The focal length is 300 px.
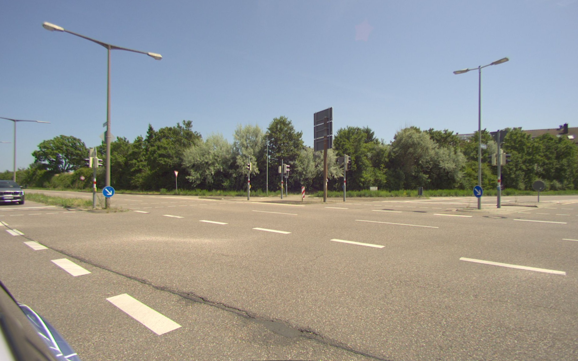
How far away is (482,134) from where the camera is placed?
186 feet

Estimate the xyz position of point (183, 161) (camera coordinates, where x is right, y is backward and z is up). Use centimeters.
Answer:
(-1406, -4163, 237)

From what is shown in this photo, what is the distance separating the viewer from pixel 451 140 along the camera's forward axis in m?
45.7

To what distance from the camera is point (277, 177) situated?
126 feet

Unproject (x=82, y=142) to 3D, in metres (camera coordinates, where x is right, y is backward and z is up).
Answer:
(-53.43, -79.38, 9.49)

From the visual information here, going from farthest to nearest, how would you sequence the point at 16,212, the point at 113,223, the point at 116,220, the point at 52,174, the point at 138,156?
the point at 52,174
the point at 138,156
the point at 16,212
the point at 116,220
the point at 113,223

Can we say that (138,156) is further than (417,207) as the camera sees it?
Yes

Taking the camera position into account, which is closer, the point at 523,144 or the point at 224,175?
the point at 224,175

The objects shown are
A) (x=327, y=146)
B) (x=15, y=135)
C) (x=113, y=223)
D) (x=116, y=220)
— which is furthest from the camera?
(x=15, y=135)

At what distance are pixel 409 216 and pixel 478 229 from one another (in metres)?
3.26

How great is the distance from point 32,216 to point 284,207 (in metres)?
11.5

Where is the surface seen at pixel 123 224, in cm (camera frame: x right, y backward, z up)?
(-559, -1045, -154)

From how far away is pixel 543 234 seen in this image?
26.2 feet

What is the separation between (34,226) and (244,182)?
2864 centimetres

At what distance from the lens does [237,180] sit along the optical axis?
38258 mm

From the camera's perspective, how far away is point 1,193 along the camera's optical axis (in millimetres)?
20354

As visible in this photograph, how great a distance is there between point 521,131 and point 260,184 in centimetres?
4487

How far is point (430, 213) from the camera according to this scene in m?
13.2

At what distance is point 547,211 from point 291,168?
27813 millimetres

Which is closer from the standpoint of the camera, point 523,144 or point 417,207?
point 417,207

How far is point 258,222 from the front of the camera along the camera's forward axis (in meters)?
10.8

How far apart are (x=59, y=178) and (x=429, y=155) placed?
7926 cm

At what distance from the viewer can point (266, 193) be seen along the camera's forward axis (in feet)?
114
